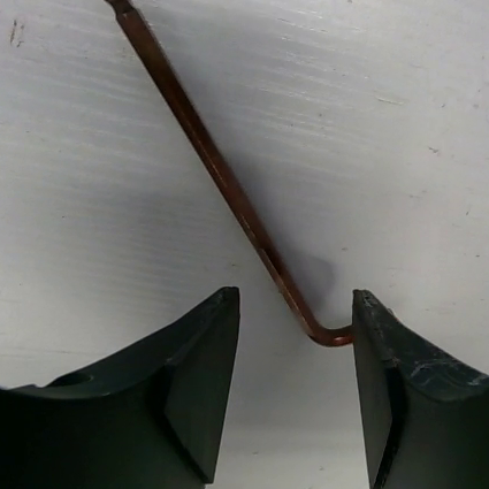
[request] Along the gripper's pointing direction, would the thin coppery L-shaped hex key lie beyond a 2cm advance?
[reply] Yes.
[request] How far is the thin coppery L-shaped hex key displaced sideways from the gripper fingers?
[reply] 4.2cm left.
